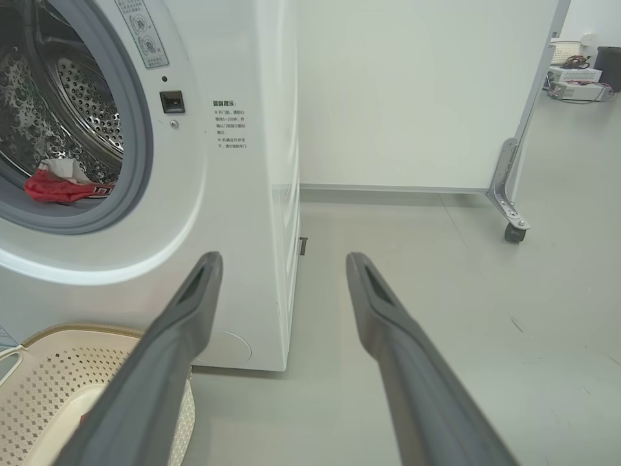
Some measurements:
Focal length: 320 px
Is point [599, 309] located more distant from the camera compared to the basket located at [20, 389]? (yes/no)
yes

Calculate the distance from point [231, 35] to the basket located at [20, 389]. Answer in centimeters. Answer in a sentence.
In the real scene, point [231, 35] and the basket located at [20, 389] are separated by 54.8 centimeters, point to point.

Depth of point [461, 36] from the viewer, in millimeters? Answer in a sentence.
The distance from the camera to point [461, 36] is 782 millimeters.

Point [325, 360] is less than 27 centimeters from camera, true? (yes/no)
no

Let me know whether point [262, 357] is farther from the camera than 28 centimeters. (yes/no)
yes

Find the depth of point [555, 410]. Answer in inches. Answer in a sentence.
In this image, the depth of point [555, 410] is roughly 20.0 inches.

